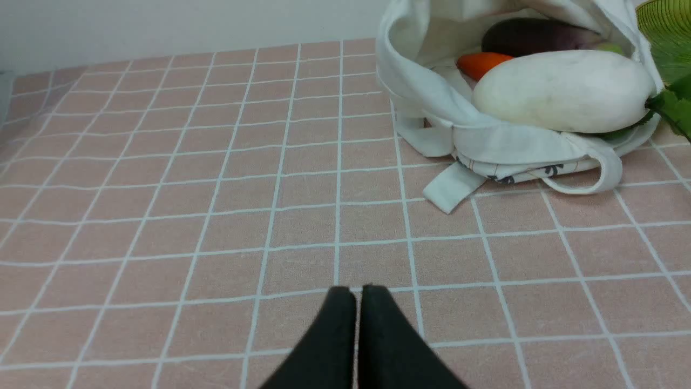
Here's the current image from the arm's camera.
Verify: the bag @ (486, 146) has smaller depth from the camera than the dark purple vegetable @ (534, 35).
yes
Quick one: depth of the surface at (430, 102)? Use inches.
about 11.8 inches
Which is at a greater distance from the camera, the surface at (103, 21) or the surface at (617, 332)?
the surface at (103, 21)
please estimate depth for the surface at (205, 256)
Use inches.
about 12.7 inches
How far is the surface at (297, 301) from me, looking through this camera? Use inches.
about 11.3 inches
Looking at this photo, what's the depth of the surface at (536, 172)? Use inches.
about 12.7 inches
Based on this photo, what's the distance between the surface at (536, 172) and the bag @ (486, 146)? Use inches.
about 1.7 inches
